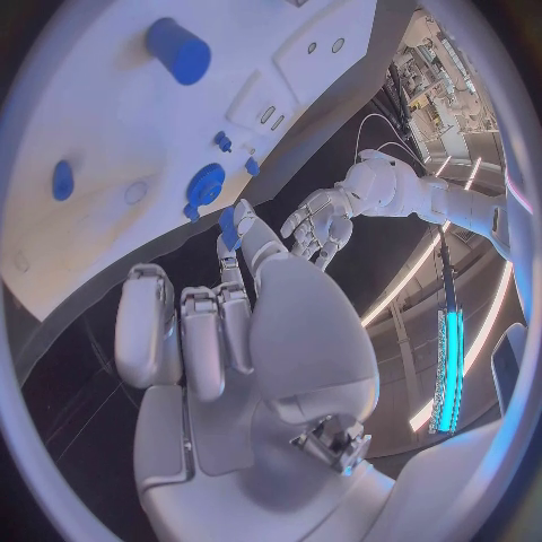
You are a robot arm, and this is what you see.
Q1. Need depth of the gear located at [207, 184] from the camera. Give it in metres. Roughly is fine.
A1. 0.18 m

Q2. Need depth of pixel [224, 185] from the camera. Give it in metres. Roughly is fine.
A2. 0.25 m

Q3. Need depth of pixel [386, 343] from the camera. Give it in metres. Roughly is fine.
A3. 2.27 m

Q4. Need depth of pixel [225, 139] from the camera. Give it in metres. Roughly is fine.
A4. 0.14 m

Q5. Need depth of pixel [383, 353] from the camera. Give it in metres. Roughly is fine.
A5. 2.23 m

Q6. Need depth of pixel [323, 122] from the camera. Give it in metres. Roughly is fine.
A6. 0.32 m

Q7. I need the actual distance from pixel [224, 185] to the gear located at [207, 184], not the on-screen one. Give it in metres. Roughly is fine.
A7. 0.08 m

